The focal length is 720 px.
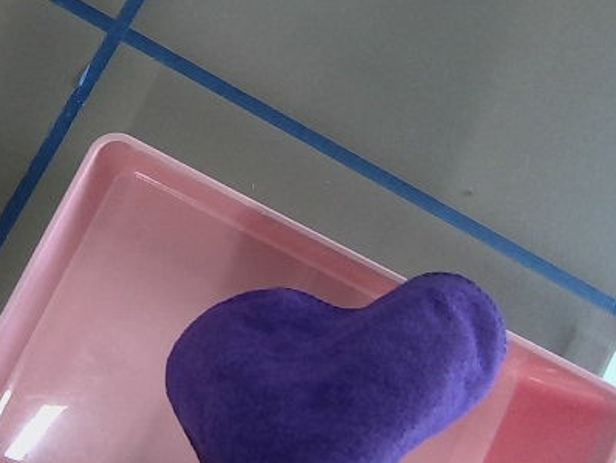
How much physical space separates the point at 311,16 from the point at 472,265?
0.20 meters

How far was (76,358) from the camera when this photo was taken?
43.8 cm

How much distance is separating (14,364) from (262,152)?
20.3cm

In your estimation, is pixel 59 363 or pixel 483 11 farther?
pixel 483 11

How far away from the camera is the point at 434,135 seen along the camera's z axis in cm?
49.5

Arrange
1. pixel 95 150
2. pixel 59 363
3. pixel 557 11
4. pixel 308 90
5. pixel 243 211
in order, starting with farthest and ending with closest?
1. pixel 557 11
2. pixel 308 90
3. pixel 59 363
4. pixel 243 211
5. pixel 95 150

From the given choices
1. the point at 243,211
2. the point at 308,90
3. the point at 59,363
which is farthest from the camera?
the point at 308,90

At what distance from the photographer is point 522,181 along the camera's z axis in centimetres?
50.9

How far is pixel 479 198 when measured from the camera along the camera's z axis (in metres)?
0.50

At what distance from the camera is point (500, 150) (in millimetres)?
505

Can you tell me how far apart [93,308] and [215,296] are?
7.7 cm

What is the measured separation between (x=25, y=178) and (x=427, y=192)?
265 mm

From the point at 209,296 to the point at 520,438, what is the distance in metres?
0.22

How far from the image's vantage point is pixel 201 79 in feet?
1.51

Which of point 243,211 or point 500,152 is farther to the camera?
point 500,152

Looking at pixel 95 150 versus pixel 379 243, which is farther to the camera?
pixel 379 243

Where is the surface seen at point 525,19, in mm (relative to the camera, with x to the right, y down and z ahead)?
(152, -149, 509)

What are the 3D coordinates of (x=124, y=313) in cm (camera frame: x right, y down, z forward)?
(-11.5, 5.2, 44.4)

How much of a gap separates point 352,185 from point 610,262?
0.19 m

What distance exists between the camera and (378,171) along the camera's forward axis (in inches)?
19.16

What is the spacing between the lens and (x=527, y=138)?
509 millimetres

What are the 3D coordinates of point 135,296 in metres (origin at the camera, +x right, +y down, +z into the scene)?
(-0.108, 0.041, 0.445)

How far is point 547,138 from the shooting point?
0.51 meters
